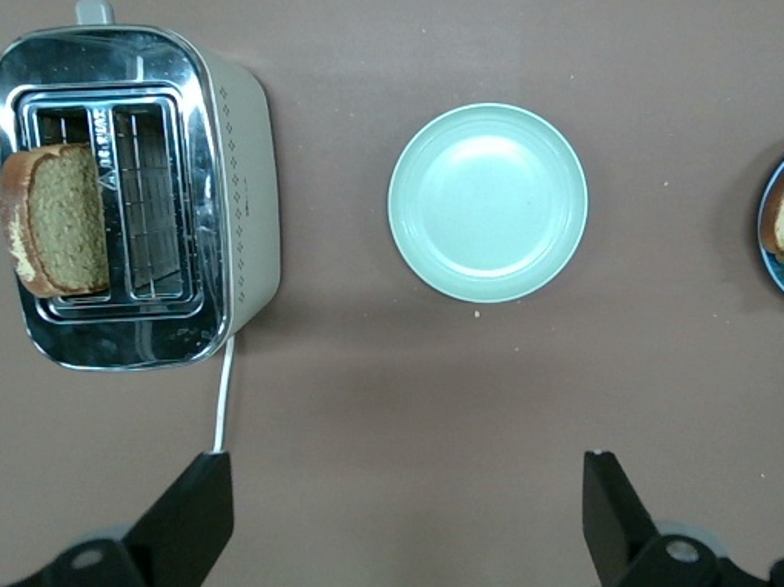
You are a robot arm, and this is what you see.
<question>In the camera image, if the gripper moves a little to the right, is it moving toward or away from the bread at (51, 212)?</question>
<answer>away from</answer>
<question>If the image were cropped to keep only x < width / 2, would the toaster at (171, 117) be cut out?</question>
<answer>no</answer>
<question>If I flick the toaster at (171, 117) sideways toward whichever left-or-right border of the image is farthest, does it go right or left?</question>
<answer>right</answer>
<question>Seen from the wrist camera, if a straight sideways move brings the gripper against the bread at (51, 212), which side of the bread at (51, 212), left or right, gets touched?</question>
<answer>right</answer>
